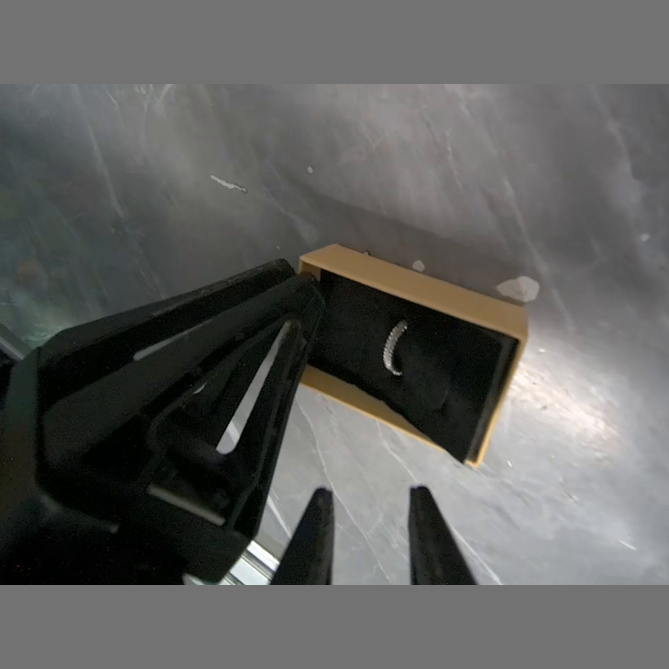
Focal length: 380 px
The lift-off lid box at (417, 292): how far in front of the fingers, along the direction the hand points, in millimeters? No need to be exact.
54 mm

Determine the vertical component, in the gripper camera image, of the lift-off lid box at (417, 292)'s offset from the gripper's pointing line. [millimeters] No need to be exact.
up: 30 mm

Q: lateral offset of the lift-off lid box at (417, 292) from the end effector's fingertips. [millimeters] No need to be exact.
right: 19 mm

